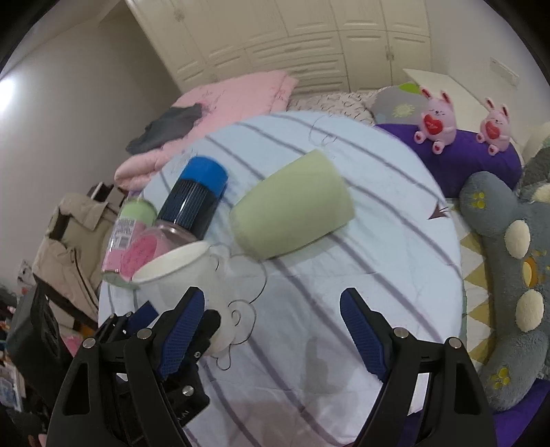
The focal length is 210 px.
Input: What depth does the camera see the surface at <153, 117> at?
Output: 233.2 centimetres
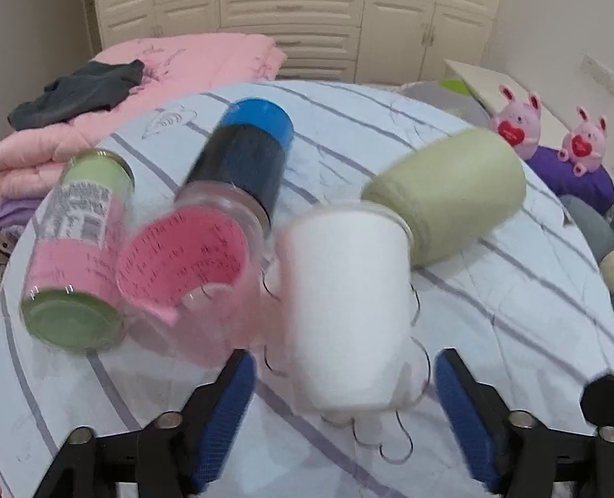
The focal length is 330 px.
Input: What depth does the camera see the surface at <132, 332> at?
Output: 17.5 centimetres
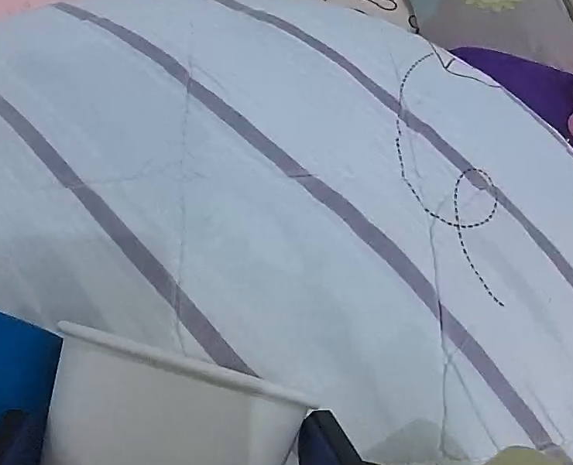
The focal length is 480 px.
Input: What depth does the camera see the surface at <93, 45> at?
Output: 21.2 centimetres
